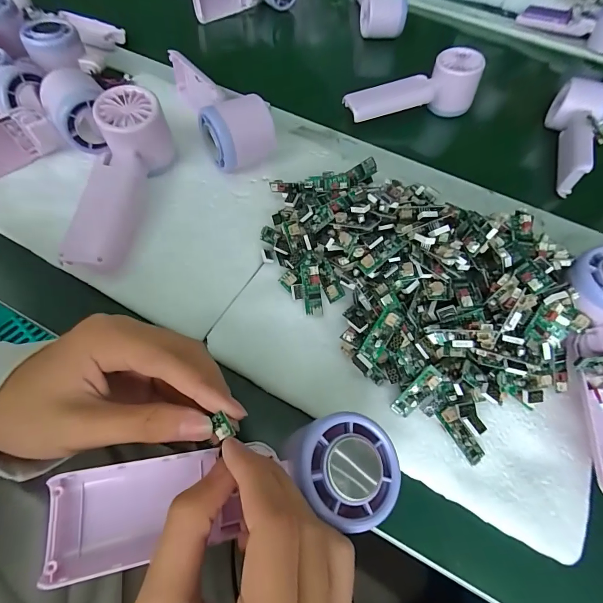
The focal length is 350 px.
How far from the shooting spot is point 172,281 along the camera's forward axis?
11.41 inches

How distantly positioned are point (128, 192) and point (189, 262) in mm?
86

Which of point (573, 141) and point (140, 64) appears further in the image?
point (140, 64)

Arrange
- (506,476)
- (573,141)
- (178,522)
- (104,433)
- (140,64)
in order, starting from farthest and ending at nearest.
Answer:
(140,64), (573,141), (506,476), (104,433), (178,522)

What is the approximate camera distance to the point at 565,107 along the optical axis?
1.343ft

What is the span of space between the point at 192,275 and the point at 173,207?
0.076m

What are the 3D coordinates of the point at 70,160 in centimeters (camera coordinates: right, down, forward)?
(-21.8, -13.2, 33.4)

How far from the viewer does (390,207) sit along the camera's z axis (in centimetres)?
27.3

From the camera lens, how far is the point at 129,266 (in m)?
0.292

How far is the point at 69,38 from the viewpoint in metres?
0.383

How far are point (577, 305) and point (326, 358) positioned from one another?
18.1 cm

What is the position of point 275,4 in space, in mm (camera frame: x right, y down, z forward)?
(-41, -462, 552)

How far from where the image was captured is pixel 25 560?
24.6cm

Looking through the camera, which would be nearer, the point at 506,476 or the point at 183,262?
the point at 506,476

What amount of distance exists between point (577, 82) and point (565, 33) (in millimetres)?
241

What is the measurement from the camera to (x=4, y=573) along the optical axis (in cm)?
23.8

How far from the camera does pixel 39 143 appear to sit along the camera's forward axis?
326mm

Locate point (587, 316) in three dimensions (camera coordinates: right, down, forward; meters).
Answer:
(0.200, 0.011, 0.248)

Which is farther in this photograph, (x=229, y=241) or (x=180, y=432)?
(x=229, y=241)

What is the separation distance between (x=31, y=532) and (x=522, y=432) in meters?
0.352

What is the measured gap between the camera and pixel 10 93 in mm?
313

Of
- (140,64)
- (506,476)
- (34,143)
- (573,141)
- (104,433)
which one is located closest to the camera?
(104,433)

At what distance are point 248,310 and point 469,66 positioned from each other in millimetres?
377
